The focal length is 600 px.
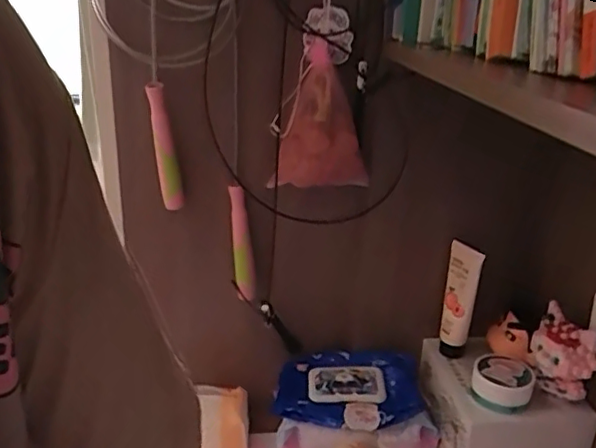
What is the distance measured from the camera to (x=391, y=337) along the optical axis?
2.877 feet

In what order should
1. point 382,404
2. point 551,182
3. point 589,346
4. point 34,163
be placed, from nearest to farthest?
point 34,163, point 551,182, point 589,346, point 382,404

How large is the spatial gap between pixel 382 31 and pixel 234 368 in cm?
45.9

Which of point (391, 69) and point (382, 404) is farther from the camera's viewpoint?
point (382, 404)

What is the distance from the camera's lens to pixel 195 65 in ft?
2.151

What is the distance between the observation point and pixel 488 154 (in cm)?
49.5

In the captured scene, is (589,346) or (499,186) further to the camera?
(589,346)

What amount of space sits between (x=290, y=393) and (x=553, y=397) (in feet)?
1.033

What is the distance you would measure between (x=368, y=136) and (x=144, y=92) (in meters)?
0.262

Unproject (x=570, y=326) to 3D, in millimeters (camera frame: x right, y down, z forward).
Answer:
(303, 114, 669)

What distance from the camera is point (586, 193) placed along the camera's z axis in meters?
0.385

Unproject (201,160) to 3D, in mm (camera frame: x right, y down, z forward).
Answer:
(-112, -74, 696)

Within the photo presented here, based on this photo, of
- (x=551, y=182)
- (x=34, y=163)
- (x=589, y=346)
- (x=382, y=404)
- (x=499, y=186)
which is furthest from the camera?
(x=382, y=404)

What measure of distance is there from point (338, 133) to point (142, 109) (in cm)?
22.0

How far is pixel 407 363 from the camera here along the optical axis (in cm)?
77.2

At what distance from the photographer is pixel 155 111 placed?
0.653 meters

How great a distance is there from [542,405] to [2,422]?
25.26 inches

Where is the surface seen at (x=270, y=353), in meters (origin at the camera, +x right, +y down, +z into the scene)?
(-0.034, 0.162, 0.754)

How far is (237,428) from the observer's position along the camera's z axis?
747 millimetres

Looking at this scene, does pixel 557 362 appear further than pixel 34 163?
Yes

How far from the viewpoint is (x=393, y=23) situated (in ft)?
2.187

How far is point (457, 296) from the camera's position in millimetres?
749

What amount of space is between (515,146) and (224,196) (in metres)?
0.374
